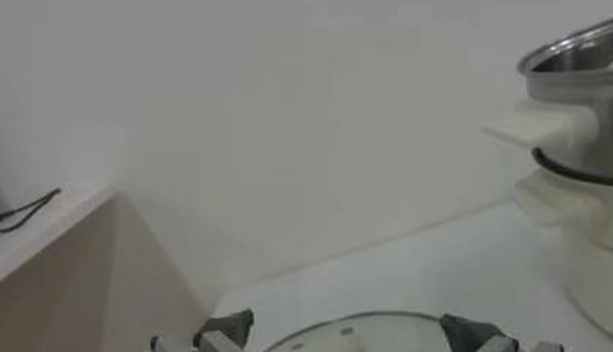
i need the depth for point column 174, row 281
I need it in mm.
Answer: 719 mm
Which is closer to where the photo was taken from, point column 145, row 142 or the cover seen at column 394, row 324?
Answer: the cover seen at column 394, row 324
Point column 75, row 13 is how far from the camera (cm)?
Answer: 62.3 cm
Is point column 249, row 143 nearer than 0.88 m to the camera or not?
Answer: yes
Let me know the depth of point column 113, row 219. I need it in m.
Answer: 0.696 m
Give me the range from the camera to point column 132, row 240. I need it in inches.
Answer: 27.7 in
